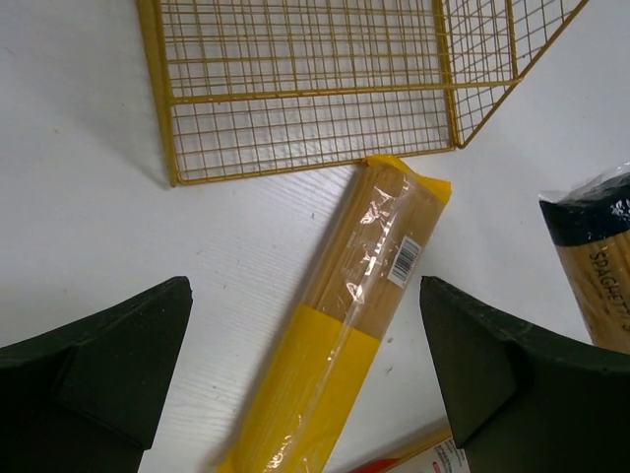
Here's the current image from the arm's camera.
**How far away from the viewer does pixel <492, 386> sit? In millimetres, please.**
90 mm

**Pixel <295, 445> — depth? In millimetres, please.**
278 mm

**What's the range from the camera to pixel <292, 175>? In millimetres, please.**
307 mm

